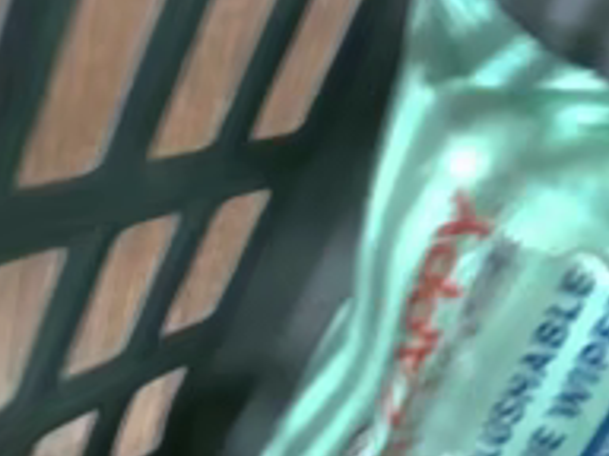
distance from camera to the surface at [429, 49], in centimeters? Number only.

13.2

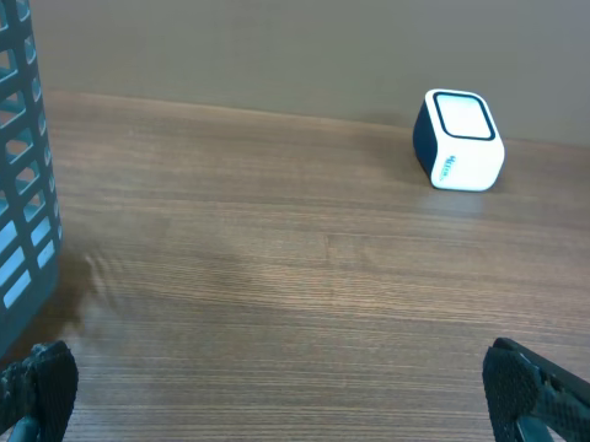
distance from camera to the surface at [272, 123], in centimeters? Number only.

59.3

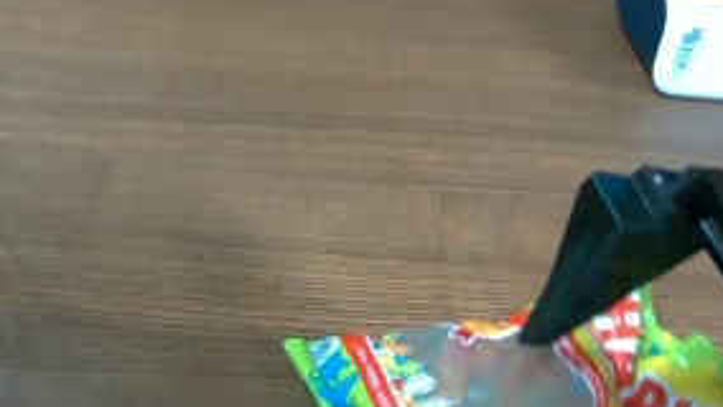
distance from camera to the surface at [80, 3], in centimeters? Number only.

50.4

